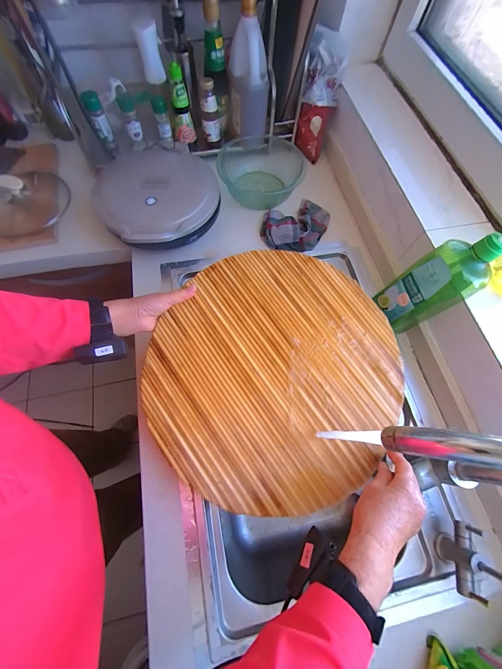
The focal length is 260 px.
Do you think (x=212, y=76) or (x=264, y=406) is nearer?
(x=264, y=406)

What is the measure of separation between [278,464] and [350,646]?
0.20 m

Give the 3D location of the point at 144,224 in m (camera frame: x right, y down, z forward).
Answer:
(-0.226, -0.234, 0.555)

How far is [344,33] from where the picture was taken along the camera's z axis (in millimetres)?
658

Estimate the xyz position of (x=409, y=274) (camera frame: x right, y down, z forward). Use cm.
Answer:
(28.5, -10.8, 47.0)

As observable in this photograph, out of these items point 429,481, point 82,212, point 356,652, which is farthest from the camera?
point 82,212

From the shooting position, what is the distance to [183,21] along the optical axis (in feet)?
2.05

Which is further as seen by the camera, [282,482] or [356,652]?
[282,482]

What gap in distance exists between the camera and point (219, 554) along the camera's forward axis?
42.8 cm

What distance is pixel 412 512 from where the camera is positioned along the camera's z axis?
304 millimetres

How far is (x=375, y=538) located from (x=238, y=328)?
1.071ft

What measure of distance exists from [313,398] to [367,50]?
3.069 feet

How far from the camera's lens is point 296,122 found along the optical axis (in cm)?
72.2

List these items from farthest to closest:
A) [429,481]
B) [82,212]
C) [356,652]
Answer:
[82,212] > [429,481] > [356,652]

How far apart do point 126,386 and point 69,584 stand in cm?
114.4

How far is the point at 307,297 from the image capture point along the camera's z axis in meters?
0.47

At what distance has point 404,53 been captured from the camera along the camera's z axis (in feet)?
2.19

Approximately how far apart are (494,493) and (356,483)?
0.851 ft

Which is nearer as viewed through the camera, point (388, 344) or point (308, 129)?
point (388, 344)

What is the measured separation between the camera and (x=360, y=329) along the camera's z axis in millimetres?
449

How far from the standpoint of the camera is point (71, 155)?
2.464ft

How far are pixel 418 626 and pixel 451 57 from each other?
1.07 meters

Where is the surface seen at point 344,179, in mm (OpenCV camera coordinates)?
(270, -448, 756)
